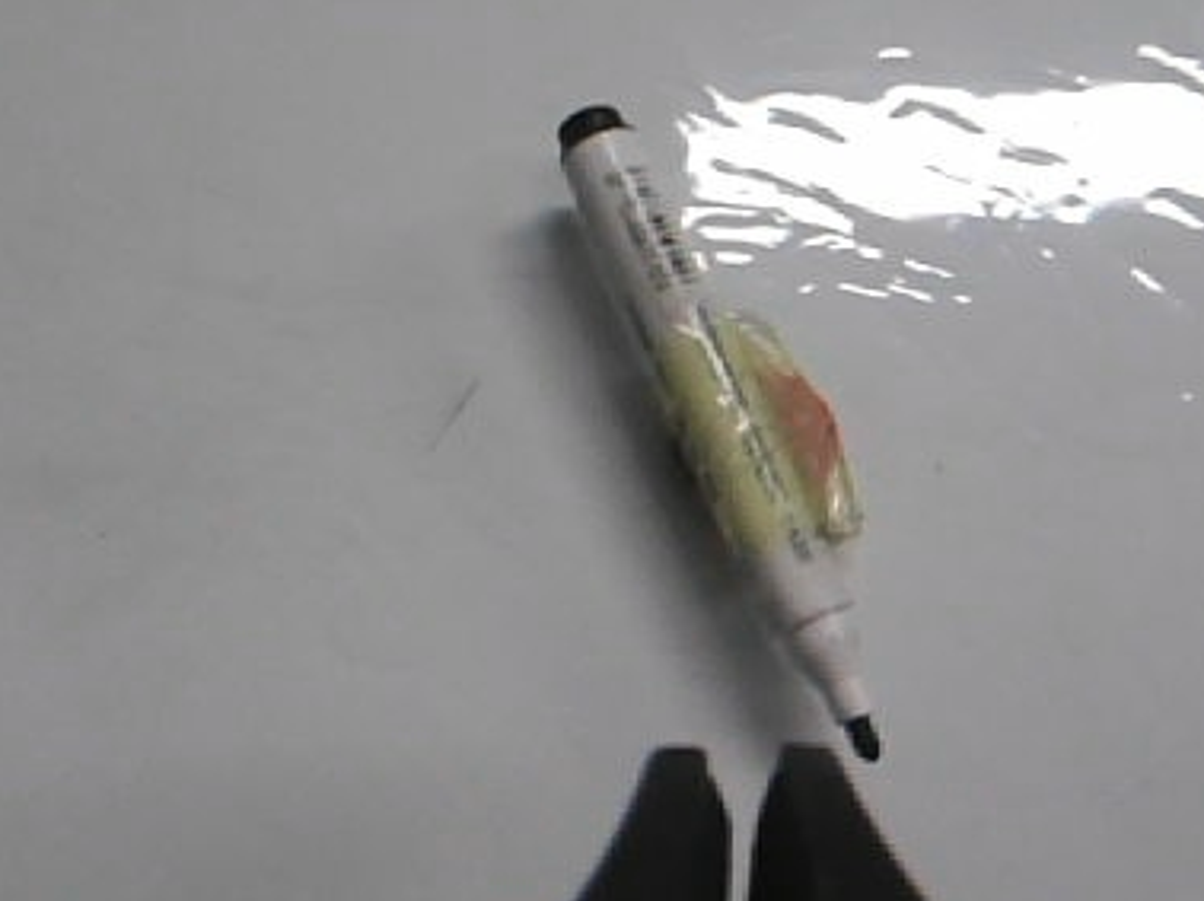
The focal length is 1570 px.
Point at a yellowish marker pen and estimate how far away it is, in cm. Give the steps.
Pixel: (759, 437)
Edge pixels: (594, 105), (853, 623)
Apparent span = √((853 − 594)² + (623 − 105)²) = 579 px
True span ≈ 10.7 cm
Depth = focal length × true span ÷ apparent span = 1570 × 10.7 ÷ 579 = 29.0 cm
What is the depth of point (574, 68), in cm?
32.6
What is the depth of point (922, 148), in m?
0.33
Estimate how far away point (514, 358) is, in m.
0.30
